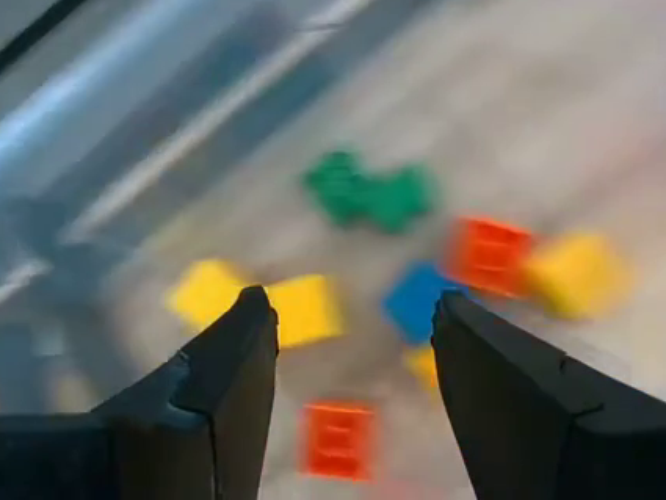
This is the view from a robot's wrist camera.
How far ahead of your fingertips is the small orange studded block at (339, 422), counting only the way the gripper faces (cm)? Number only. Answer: 10.2
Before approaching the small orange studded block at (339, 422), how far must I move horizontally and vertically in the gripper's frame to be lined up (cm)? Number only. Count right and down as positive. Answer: 0.4, 12.0
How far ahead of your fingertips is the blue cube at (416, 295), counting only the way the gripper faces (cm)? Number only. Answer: 11.4
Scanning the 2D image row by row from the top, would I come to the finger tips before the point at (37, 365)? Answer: yes
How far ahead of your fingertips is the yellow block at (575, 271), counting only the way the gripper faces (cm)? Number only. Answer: 10.2
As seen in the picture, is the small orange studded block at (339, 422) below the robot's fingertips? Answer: yes
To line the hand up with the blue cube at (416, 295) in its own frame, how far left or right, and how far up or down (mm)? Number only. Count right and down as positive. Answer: 39, 57
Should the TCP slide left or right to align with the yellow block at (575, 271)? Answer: right
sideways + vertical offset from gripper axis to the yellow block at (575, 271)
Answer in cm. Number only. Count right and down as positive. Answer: 10.5, 3.9
